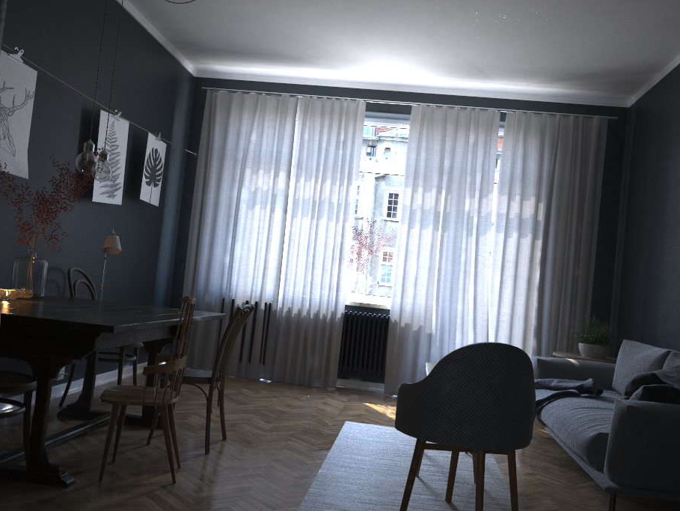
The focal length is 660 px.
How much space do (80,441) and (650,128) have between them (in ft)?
16.3

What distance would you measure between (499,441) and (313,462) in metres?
1.23

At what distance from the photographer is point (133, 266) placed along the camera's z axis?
580cm

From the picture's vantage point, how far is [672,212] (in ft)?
16.2

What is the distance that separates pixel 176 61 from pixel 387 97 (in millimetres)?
2055

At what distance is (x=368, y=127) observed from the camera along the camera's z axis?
6790 mm

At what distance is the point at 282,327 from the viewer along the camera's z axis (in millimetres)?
6338

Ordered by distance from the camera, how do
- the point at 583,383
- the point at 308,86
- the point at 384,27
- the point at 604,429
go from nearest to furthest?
the point at 604,429
the point at 583,383
the point at 384,27
the point at 308,86

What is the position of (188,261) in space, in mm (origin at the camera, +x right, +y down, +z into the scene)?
(-1485, 62, 6512)

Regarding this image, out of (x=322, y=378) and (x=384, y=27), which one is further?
(x=322, y=378)

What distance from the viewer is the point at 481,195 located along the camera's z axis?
6.19 metres

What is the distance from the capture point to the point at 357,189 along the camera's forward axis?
22.2 feet

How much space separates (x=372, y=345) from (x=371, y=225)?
123 cm

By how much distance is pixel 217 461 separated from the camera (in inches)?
137

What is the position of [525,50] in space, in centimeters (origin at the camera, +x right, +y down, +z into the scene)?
(149, -164, 530)

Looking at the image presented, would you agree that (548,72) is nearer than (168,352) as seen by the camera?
Yes

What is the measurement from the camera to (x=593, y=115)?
615cm

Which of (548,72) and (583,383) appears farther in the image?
(548,72)

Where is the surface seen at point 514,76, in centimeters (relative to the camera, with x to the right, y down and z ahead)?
(157, -160, 594)

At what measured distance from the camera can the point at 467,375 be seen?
2772 mm

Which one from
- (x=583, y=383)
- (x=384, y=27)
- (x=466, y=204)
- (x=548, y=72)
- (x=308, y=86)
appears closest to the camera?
(x=583, y=383)

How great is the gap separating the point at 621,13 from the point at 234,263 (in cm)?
397

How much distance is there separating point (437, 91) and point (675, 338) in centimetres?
320
